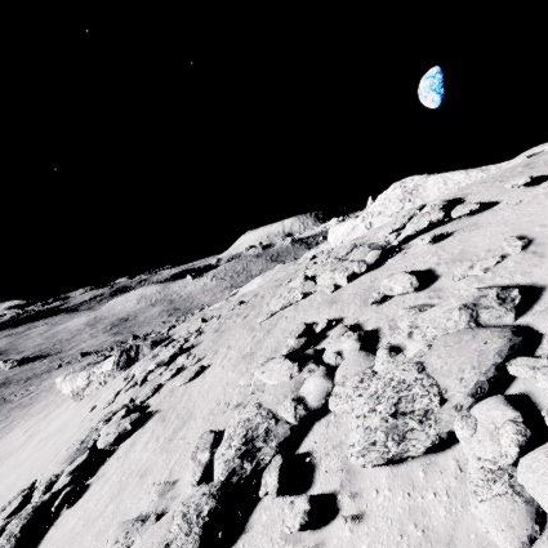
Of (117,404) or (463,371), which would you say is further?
(117,404)

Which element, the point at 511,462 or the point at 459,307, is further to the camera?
the point at 459,307

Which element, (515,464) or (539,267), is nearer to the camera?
(515,464)

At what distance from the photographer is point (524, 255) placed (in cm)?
780

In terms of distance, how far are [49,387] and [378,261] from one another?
186ft

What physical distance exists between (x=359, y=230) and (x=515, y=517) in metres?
21.0

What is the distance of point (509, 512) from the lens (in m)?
4.24

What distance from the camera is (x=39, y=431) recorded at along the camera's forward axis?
3175 centimetres

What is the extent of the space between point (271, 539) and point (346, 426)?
2039 mm

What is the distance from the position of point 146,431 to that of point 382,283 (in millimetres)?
8219

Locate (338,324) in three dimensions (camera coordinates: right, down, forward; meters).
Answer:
(1.70, 1.31, 10.67)

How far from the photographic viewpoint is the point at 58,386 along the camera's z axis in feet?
111

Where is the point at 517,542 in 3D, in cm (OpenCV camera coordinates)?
(243, 267, 403)

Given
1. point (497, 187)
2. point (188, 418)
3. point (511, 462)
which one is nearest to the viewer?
point (511, 462)

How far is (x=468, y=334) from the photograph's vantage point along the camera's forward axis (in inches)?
251

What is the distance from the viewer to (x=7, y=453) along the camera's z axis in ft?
102

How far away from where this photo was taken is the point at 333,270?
13378mm

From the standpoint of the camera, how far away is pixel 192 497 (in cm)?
754

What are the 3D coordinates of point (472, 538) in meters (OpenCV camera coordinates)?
(2.15, 2.85, 4.38)

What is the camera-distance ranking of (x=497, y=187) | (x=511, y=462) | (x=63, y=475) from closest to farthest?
1. (x=511, y=462)
2. (x=63, y=475)
3. (x=497, y=187)

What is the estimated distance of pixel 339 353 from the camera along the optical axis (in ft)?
28.3

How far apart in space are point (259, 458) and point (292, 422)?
833 mm

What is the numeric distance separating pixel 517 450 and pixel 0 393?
8475cm
